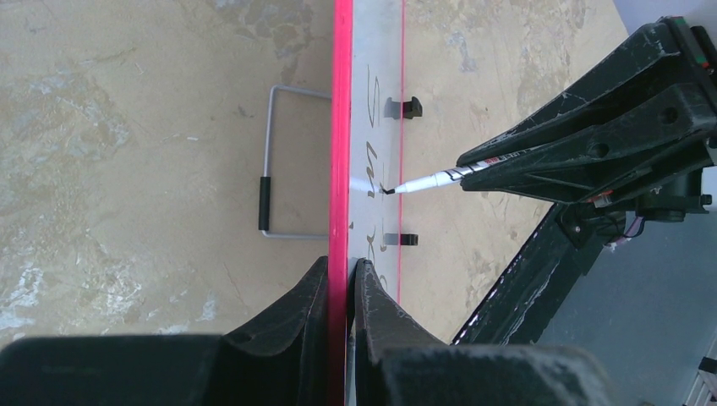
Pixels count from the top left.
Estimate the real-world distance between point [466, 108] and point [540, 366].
Approximately 19.0 inches.
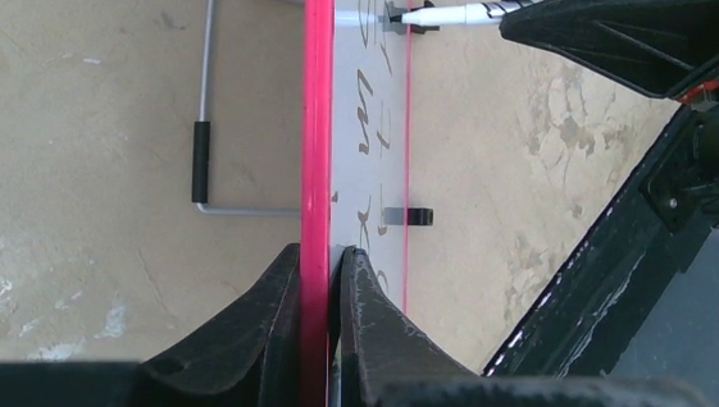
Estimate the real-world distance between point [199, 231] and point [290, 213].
Approximately 2.5 inches.
